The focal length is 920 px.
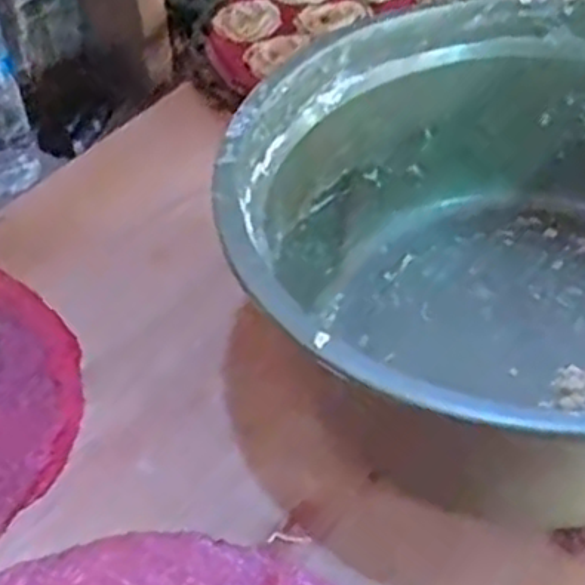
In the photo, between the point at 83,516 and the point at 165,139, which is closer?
the point at 83,516

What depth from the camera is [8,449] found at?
65.0 cm

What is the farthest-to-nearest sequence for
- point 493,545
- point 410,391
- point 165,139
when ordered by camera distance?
point 165,139, point 493,545, point 410,391

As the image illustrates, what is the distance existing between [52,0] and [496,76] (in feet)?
1.868

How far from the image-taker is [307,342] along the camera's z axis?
49.3 centimetres

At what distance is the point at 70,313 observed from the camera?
762 millimetres

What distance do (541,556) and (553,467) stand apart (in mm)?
60

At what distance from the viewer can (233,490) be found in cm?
61.7

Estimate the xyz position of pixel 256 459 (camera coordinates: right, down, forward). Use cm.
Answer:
(-2.5, 12.1, 65.1)

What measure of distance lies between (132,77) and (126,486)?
2.207 ft

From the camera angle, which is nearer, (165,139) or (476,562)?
(476,562)

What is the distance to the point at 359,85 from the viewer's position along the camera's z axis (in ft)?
2.372

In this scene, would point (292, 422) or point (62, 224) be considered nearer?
point (292, 422)

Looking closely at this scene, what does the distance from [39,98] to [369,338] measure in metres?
0.602

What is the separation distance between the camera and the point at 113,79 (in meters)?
1.166

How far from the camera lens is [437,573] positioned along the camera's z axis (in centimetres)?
60.6

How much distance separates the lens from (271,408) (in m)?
0.647

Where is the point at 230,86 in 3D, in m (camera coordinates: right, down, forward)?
(-0.060, -0.205, 0.974)

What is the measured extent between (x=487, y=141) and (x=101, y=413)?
38.7 centimetres

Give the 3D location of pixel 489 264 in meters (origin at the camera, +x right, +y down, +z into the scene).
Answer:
(0.165, -0.022, 0.761)

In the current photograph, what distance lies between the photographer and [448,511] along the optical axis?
23.68 inches

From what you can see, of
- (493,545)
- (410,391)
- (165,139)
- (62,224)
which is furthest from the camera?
(165,139)

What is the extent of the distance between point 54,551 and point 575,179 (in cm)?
51.0
